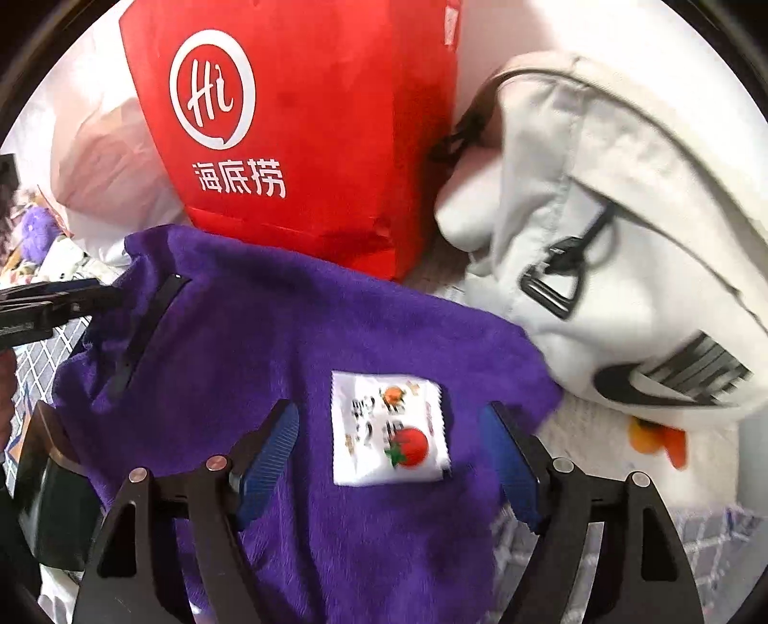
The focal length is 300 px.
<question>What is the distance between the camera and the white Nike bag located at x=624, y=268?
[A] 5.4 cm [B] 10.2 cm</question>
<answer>[B]</answer>
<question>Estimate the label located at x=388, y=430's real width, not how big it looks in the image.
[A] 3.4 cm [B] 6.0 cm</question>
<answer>[B]</answer>
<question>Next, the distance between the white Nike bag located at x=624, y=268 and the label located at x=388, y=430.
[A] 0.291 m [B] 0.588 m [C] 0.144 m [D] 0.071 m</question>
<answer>[C]</answer>
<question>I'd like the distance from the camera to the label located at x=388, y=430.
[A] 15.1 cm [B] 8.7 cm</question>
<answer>[A]</answer>
